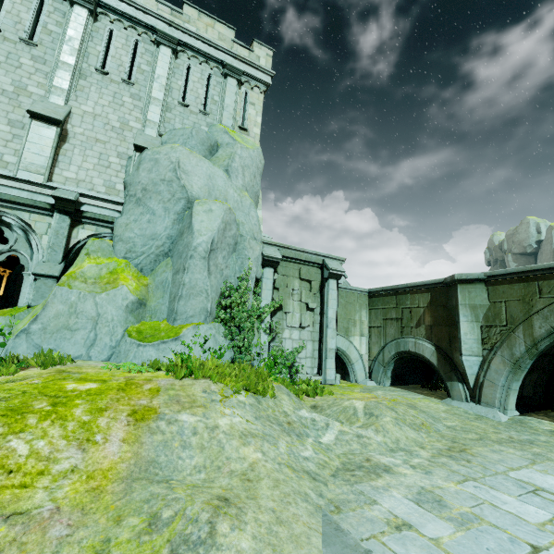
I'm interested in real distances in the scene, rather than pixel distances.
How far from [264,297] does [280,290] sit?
3.52ft

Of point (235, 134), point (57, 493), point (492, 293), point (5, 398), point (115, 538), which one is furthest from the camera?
point (235, 134)

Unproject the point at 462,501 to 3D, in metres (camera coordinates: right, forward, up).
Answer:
(2.69, 4.40, -3.25)

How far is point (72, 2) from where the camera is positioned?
36.8 feet

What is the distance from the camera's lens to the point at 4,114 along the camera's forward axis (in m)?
9.69

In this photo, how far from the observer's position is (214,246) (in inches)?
367

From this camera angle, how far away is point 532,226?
41.1 m

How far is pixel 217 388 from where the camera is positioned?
6.03 metres

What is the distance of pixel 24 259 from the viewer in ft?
31.4

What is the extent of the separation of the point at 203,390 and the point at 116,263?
5.92 meters

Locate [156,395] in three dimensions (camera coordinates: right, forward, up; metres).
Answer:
(-2.16, 5.32, -2.11)

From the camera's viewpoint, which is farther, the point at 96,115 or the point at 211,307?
the point at 96,115

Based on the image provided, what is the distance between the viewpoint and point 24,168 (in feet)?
30.8

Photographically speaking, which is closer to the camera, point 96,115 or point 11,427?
point 11,427

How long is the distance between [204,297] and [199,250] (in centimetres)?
146

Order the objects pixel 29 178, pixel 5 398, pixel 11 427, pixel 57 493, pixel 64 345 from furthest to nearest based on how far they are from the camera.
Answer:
pixel 29 178 > pixel 64 345 > pixel 5 398 > pixel 11 427 > pixel 57 493

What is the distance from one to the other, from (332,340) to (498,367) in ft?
20.2

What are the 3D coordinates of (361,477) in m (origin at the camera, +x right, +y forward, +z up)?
(1.36, 4.90, -3.26)

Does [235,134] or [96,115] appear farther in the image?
[235,134]

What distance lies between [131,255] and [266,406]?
271 inches

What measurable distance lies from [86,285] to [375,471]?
8.57 m

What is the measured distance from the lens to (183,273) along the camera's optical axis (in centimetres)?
903

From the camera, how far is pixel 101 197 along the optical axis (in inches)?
405
